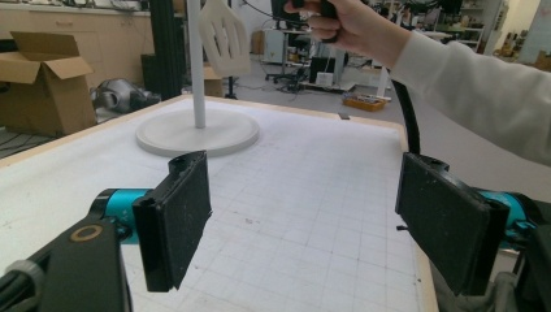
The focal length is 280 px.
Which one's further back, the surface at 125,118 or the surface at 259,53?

When the surface at 125,118 and the surface at 259,53 are compared by camera distance, the farther is the surface at 259,53.

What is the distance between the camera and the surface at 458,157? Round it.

The z-distance from the camera to the surface at 458,157 is 2.1 m.

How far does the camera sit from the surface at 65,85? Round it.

The depth of the surface at 65,85 is 1.9 m.

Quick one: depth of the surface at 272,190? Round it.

The distance from the camera to the surface at 272,190 comes out to 0.3 m.

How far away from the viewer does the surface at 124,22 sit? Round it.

The surface at 124,22 appears at a camera distance of 2.8 m.

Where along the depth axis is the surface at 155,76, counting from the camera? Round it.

From the look of it, the surface at 155,76 is 2.9 m from the camera.

